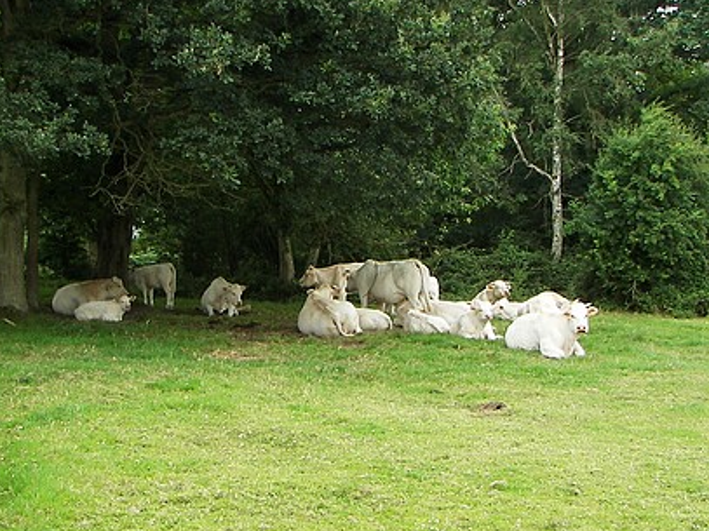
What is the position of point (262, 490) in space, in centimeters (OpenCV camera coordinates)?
(-64, 152, 619)

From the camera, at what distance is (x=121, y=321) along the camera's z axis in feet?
53.6

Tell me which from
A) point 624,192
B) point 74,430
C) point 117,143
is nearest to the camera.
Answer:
point 74,430

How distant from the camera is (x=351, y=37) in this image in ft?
43.5

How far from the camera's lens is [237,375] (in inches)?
432

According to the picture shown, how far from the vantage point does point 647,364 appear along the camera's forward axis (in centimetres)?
1259

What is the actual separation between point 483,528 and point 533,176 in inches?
956

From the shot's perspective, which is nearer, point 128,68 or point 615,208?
point 128,68

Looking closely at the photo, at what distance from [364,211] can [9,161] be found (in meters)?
6.64

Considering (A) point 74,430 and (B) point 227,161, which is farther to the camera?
(B) point 227,161

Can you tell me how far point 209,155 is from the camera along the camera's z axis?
42.8ft

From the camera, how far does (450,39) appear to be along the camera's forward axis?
15338 millimetres

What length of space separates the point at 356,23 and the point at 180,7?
9.12 feet

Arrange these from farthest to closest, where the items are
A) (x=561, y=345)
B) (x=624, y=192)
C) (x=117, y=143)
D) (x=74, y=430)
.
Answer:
(x=624, y=192), (x=117, y=143), (x=561, y=345), (x=74, y=430)

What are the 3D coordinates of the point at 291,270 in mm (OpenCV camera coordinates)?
(-1737, 131, 24564)

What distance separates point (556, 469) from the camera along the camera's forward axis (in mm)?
6924

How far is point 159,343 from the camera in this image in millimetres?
13633

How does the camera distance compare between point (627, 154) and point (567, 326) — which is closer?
point (567, 326)

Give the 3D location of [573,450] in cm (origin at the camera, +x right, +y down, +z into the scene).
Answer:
(178, 149, 758)

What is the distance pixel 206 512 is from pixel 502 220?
948 inches

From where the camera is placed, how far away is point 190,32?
40.5ft

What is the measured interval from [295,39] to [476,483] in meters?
9.12

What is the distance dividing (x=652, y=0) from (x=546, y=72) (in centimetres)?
594
